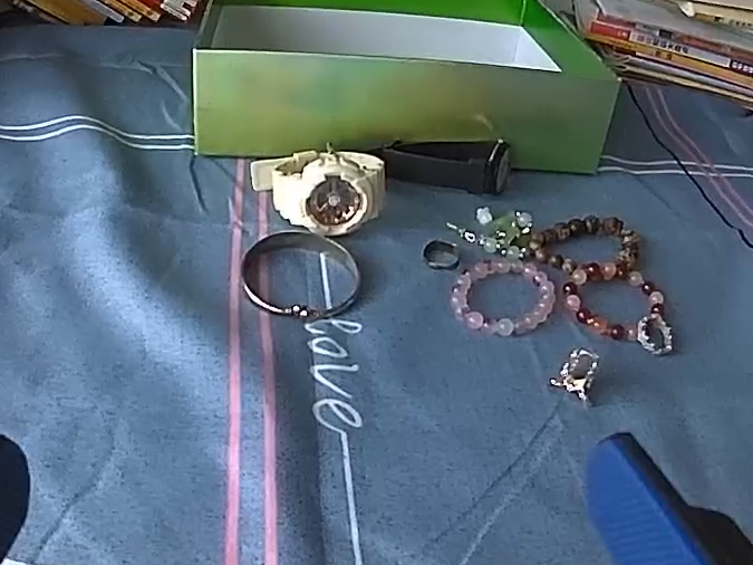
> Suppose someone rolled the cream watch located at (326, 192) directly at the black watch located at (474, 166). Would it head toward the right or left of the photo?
right
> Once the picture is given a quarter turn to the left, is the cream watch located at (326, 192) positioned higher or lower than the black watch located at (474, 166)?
lower
